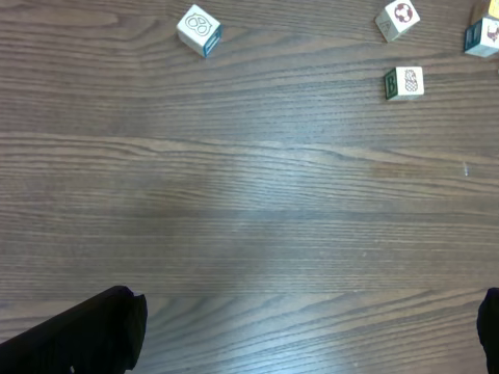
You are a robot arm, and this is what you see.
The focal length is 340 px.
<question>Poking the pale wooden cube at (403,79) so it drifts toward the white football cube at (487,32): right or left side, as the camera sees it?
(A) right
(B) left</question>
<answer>B</answer>
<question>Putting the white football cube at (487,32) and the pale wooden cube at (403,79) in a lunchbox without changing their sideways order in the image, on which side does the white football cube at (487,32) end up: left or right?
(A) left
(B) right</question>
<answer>B</answer>
